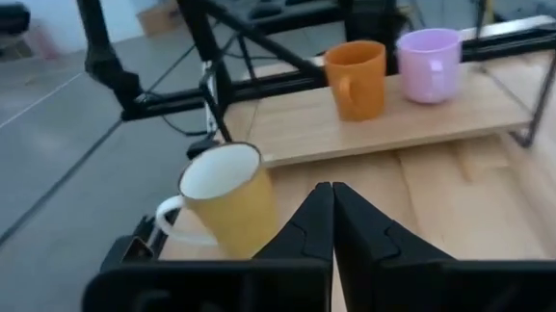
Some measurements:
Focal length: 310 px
farther from viewpoint the white handle at x=172, y=204 vs the orange mug at x=364, y=77	The orange mug.
object width the orange mug at x=364, y=77	8.1 cm.
length of the orange mug at x=364, y=77	11.7 cm.
